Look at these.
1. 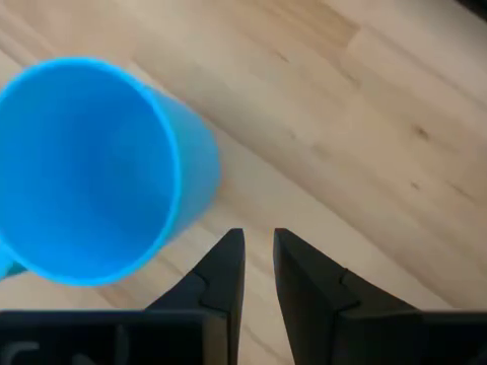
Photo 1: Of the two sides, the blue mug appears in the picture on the left.
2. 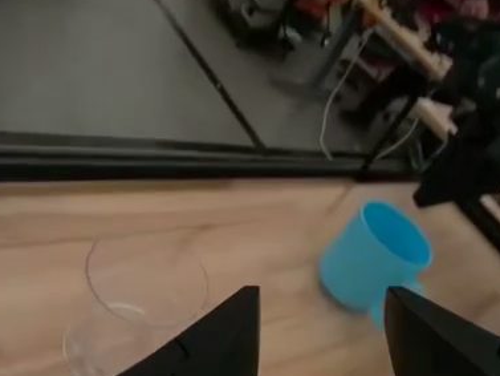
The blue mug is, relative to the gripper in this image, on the right.
